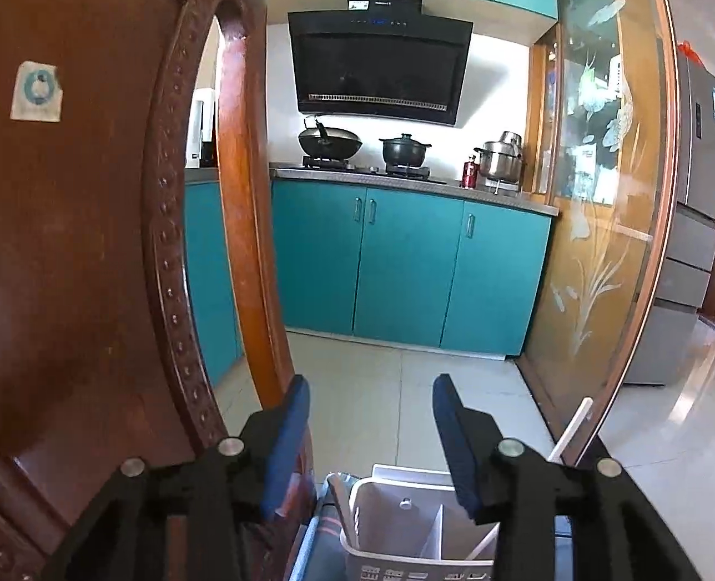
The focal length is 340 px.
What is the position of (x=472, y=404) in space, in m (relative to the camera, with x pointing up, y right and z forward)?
(-0.452, 0.455, 1.251)

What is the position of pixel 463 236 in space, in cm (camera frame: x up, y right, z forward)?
(23.7, 45.7, 141.1)

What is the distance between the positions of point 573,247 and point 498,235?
338 millimetres

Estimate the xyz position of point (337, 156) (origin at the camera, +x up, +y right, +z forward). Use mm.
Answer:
(647, -102, 1562)

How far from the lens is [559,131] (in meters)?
1.326

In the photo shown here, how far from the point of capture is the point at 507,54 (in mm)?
1565

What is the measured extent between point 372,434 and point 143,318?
3.424 feet

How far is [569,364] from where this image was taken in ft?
3.540

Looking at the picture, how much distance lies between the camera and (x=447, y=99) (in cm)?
158.6

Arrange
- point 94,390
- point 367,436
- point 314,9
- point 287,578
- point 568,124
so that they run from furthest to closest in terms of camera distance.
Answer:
point 314,9, point 568,124, point 367,436, point 287,578, point 94,390

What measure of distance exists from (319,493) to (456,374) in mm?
1199

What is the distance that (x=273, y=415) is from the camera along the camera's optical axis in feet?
0.301

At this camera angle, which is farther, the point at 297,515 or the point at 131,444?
the point at 297,515

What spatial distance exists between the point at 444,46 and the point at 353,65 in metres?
0.482

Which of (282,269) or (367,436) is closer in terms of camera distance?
(367,436)

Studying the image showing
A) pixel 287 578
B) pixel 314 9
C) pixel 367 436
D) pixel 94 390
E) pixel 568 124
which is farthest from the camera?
pixel 314 9

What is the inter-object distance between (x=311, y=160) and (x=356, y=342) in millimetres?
918

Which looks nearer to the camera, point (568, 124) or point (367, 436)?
point (367, 436)

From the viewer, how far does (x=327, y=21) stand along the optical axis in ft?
4.294

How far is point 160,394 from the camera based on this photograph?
146mm

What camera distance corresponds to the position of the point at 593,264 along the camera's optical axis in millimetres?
1006

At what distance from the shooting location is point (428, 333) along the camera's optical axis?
1.578 m

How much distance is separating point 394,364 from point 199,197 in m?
1.052
